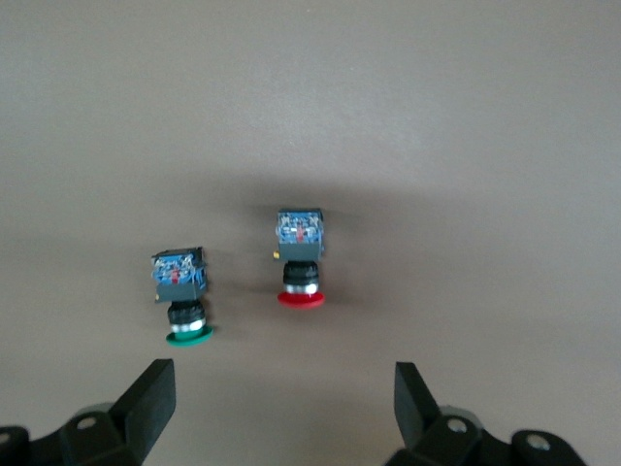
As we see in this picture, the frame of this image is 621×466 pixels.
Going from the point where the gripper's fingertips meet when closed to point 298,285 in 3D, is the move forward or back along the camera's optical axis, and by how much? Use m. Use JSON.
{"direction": "forward", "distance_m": 0.135}

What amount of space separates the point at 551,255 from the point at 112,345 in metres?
0.399

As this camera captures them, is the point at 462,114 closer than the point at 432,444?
No

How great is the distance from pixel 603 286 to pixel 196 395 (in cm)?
37.6

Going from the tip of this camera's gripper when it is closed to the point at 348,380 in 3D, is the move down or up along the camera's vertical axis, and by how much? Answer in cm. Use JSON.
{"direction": "down", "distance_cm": 7.4}

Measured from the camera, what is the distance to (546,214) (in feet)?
1.006

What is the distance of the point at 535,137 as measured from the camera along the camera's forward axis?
295 millimetres

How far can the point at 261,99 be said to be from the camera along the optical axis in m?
0.299

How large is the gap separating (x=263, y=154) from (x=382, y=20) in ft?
0.450

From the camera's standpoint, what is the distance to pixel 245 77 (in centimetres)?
29.6

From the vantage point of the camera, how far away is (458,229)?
31.2 cm

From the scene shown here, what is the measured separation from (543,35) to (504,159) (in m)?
0.095

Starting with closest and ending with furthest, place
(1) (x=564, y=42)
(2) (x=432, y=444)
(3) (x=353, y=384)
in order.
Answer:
1. (2) (x=432, y=444)
2. (1) (x=564, y=42)
3. (3) (x=353, y=384)

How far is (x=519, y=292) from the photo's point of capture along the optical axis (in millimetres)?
321

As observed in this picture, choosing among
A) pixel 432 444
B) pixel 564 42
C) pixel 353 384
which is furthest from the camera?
pixel 353 384

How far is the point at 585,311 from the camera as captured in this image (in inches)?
12.67

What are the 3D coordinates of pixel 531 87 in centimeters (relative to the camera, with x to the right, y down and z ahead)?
(16.9, -11.4, 28.8)

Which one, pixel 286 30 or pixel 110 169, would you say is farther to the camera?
pixel 110 169

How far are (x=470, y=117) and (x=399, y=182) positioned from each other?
0.074 meters

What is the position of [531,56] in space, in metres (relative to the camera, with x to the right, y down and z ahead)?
(0.167, -0.136, 0.284)

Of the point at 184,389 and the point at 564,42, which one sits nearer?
the point at 564,42

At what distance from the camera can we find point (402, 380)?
13.3cm

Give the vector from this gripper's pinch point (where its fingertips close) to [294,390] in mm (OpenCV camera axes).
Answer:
(-6, 86, 185)

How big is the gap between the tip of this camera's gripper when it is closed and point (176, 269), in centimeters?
17.2

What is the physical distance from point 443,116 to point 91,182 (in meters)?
0.297

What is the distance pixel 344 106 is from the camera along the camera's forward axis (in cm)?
29.7

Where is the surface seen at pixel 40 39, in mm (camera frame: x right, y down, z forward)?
(-217, -155, 297)
